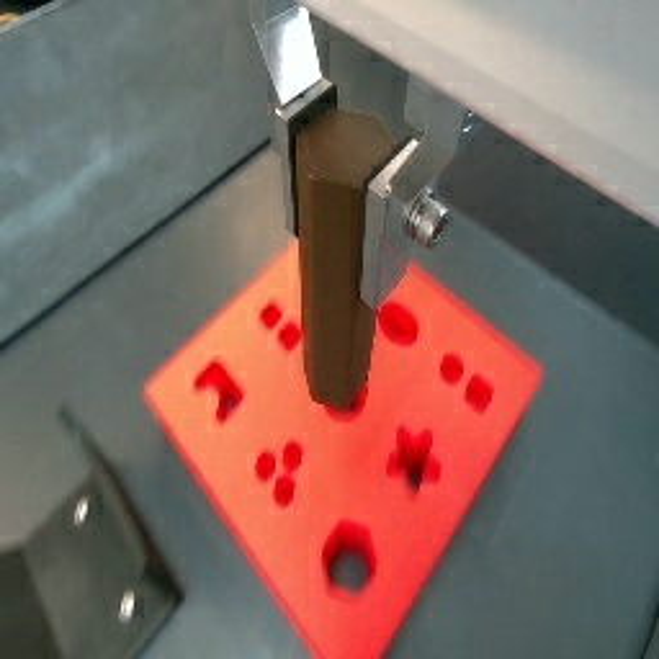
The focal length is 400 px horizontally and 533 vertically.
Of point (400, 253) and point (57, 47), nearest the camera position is point (400, 253).
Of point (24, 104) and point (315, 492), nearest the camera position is point (315, 492).
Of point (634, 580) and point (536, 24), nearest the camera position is point (536, 24).
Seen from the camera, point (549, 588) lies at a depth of 0.289 metres.
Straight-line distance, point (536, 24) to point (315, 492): 0.253 metres.
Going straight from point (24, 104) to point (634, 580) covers 0.642 metres.
